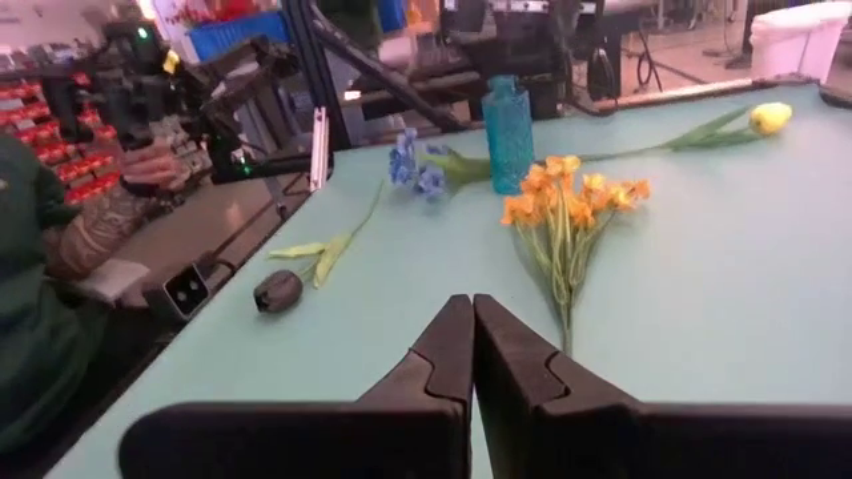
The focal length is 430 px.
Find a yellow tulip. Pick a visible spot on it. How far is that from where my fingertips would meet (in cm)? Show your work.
Where the fingertips would meet: pixel (474, 314), depth ≈ 10.9 cm
Yellow tulip: pixel (770, 113), depth ≈ 52.3 cm
Ahead = object depth - fingertip depth = 52.3 - 10.9 = 41.4 cm
Right of the fingertips ≈ 40.4 cm
Down from the fingertips ≈ -17.5 cm
Distance = √(ahead² + right² + down²) = √(41.4² + 40.4² + (-17.5)²) = 60.4 cm
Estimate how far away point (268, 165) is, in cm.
82.3
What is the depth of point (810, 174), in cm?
43.1
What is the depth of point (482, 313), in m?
0.092
